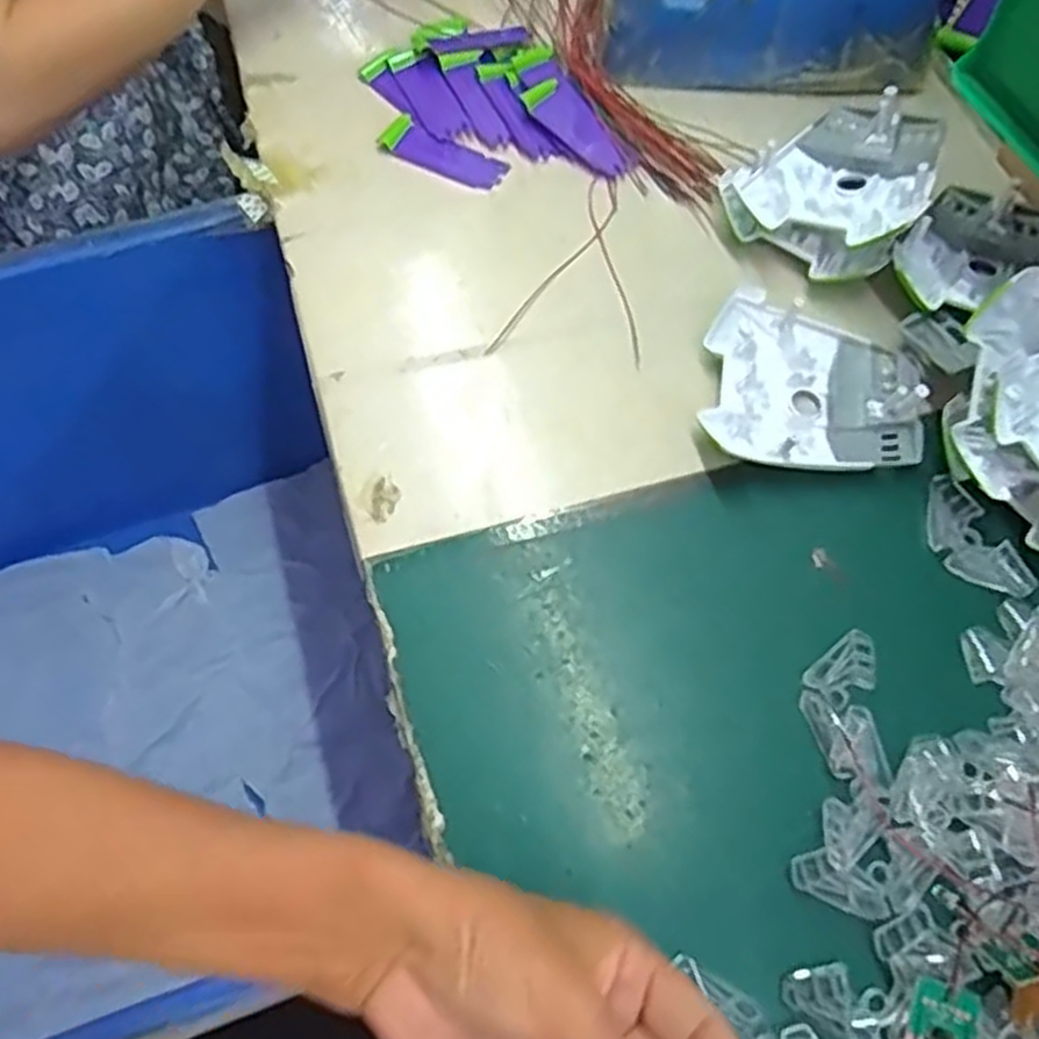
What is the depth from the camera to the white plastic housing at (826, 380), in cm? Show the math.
Opposite edges: (698, 413), (926, 412)
Real span across the view ≈ 11.8 cm
Apparent span = √((926 - 698)² + (413 - 412)²) = 228 px
Focal length ≈ 880 px
Distance from the camera = focal length × real span / apparent span = 880 × 11.8 / 228 = 45.5 cm
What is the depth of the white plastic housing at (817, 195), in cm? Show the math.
Opposite edges: (740, 242), (943, 122)
Real span across the view ≈ 13.4 cm
Apparent span = √((943 - 740)² + (242 - 122)²) = 236 px
Distance from the camera = focal length × real span / apparent span = 880 × 13.4 / 236 = 50.0 cm
